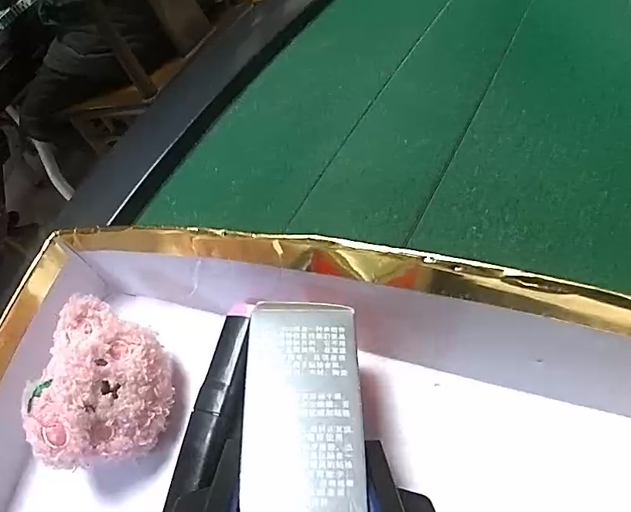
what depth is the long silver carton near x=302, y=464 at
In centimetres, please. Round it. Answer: 9cm.
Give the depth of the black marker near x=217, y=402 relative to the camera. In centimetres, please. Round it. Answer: 12cm.
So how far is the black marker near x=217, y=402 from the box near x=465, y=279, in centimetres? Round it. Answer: 7cm.
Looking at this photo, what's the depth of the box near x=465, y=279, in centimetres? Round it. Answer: 11cm.
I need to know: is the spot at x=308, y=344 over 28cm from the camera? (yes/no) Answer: No.
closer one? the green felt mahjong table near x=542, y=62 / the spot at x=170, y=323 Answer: The spot at x=170, y=323.
